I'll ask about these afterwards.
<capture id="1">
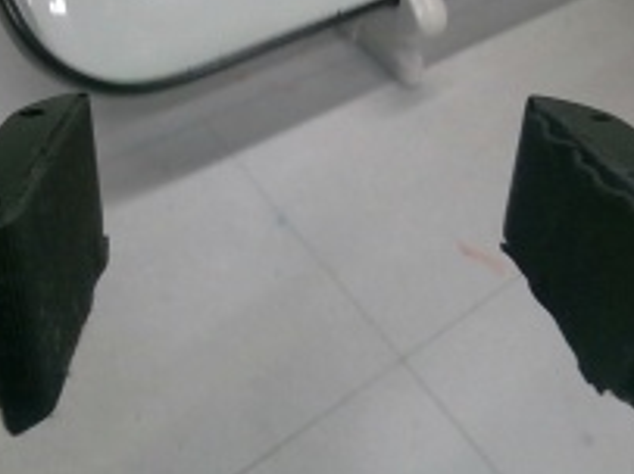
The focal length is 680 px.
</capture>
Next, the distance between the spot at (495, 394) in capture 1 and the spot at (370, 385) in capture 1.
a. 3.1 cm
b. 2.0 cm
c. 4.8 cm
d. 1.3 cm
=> a.
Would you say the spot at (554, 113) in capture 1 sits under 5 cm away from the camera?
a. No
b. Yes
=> a.
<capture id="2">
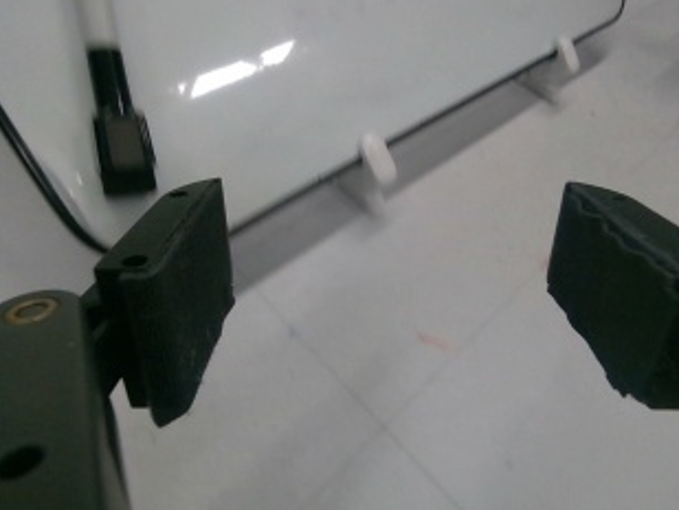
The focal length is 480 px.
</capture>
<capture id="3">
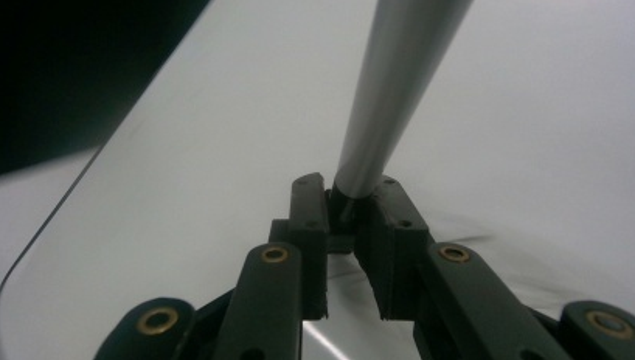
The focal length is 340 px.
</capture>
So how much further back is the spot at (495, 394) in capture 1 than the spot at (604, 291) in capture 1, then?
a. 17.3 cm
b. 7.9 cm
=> b.
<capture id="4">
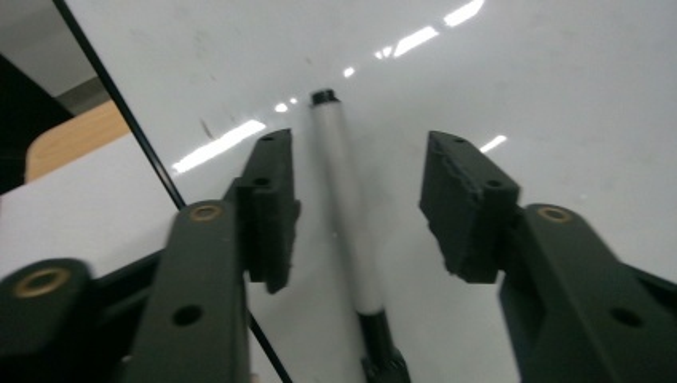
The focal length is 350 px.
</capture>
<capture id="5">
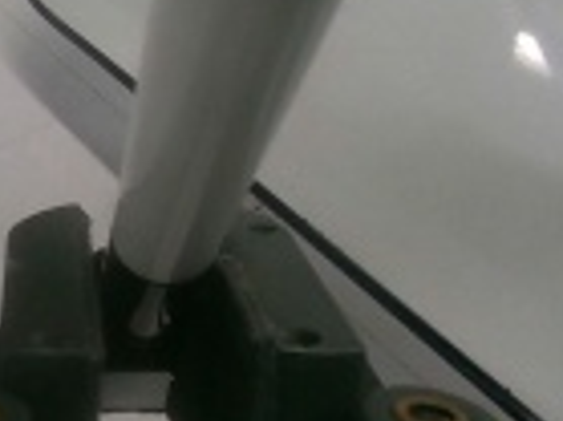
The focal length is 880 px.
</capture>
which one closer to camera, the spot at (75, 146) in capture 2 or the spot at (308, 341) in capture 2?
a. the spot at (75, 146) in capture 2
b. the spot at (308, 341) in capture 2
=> a.
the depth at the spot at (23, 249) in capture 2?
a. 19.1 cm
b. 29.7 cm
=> a.
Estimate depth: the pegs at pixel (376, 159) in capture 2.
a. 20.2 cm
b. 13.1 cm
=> a.
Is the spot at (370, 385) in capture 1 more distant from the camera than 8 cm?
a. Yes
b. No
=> a.
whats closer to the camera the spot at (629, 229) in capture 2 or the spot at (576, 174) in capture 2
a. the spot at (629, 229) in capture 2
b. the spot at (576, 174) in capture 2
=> a.
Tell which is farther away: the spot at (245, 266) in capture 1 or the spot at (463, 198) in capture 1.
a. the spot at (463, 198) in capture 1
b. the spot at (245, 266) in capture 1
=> a.
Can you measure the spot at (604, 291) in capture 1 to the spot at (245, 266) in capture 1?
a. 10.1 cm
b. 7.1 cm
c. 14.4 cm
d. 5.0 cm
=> a.
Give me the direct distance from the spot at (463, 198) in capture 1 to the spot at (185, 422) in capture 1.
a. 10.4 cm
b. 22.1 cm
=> a.
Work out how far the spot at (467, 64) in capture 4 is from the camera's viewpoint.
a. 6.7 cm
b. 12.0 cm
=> b.
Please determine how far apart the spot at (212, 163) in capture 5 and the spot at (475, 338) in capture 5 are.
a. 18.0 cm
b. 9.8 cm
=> b.
